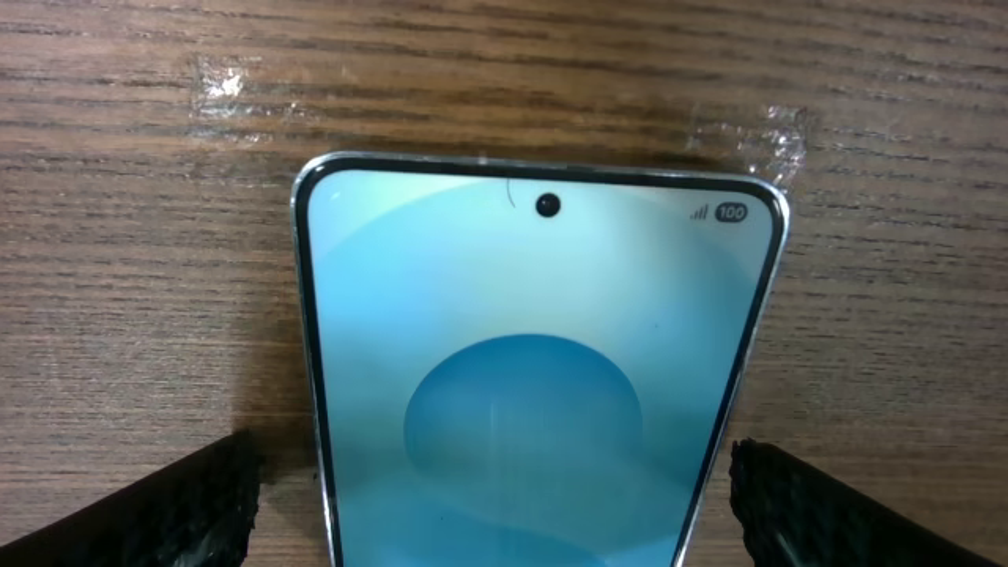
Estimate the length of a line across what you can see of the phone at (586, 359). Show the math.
Real span ≈ 7.2 cm
Endpoints: (307, 359), (744, 359)
Span in the image = 744 − 307 = 437 px
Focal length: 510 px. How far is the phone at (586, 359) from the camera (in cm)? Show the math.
Distance = focal length × real span ÷ span in the image = 510 × 7.2 ÷ 437 = 8.4 cm
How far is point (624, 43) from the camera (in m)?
0.07
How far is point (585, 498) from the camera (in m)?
0.10
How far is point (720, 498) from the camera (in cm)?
10.9
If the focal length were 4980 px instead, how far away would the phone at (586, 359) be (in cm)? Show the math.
Distance = focal length × real span ÷ span in the image = 4980 × 7.2 ÷ 437 = 82.1 cm
